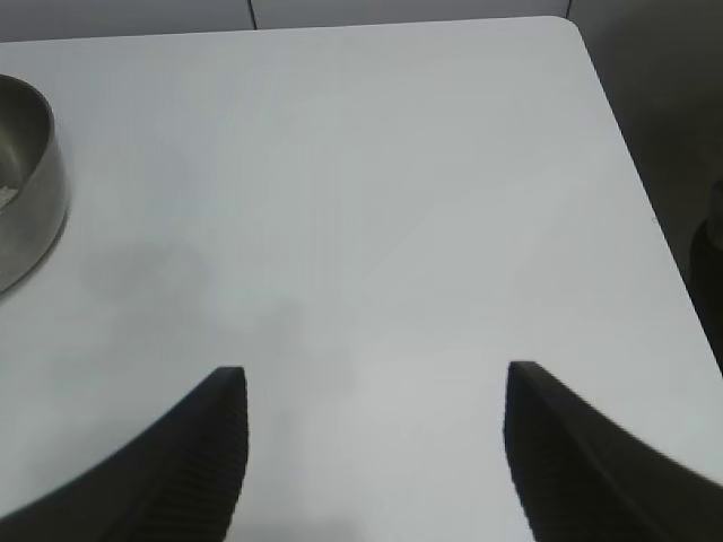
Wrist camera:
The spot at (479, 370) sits 0.367 m from the camera.
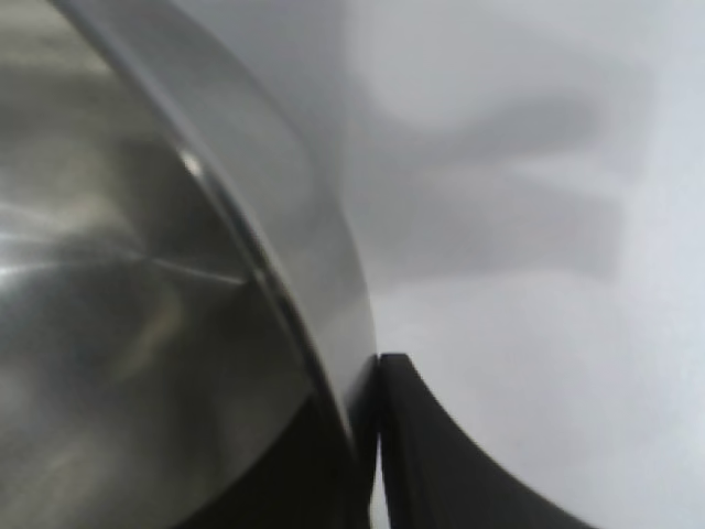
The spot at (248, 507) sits 0.067 m from the camera.
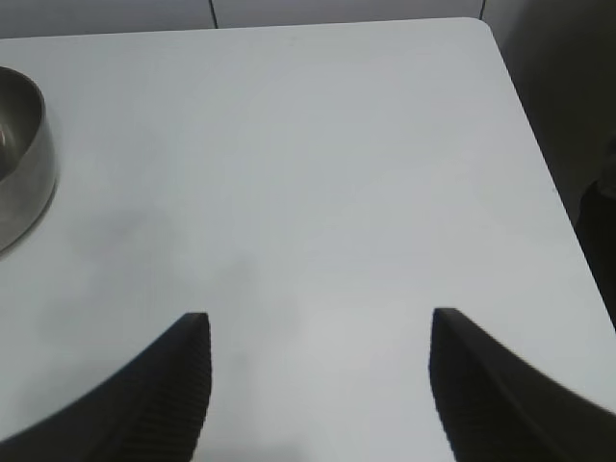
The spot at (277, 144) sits 0.492 m from the camera.
